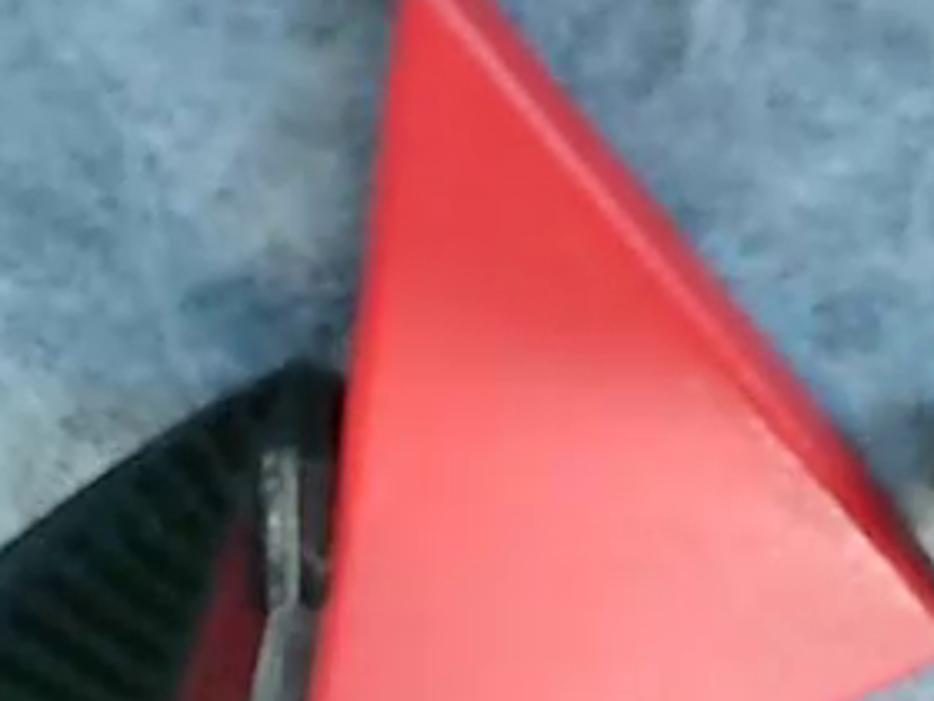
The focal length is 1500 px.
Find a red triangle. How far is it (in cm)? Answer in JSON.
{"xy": [625, 565], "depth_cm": 10.8}
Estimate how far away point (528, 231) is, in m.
0.097
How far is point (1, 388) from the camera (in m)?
0.119
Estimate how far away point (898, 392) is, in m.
0.116
